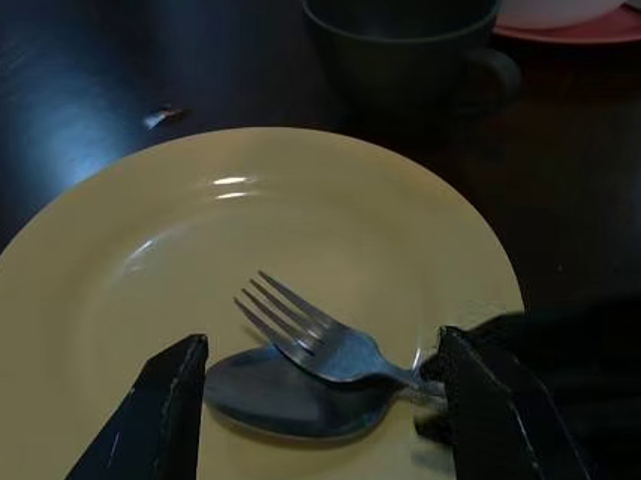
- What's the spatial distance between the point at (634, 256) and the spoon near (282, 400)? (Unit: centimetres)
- ~16.1cm
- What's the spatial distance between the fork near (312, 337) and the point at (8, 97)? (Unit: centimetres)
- ~27.1cm
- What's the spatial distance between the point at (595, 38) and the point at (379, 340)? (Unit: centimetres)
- ~23.6cm
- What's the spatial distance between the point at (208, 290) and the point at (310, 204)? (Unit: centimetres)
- ~6.7cm
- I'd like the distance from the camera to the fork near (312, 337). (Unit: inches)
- The depth is 8.7in.
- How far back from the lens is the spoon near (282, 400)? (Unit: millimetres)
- Around 204mm.
